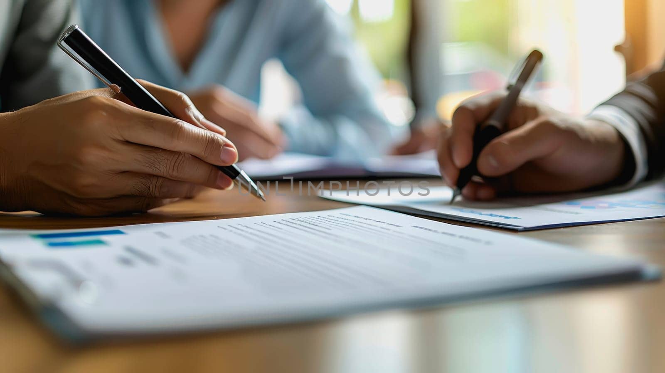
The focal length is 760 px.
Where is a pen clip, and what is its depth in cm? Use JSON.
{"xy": [84, 64], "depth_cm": 37.8}
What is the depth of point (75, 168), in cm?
37.5
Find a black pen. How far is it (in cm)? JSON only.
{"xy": [131, 88], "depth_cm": 38.5}
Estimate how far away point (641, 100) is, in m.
0.546
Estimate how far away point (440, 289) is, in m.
0.255
